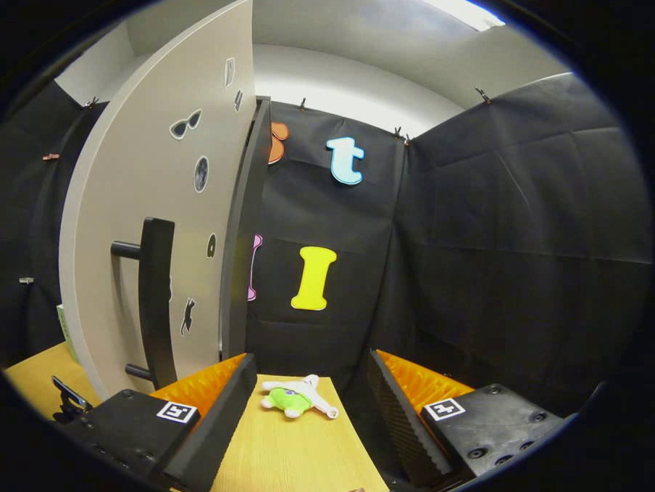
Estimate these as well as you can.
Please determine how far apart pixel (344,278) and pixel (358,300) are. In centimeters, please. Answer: 15 centimeters
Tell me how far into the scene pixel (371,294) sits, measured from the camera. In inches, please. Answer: 42 inches
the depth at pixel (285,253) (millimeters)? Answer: 922 millimeters
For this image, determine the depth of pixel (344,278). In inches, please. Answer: 40 inches
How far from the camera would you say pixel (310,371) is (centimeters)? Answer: 97 centimeters
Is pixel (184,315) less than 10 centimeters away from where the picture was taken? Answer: no
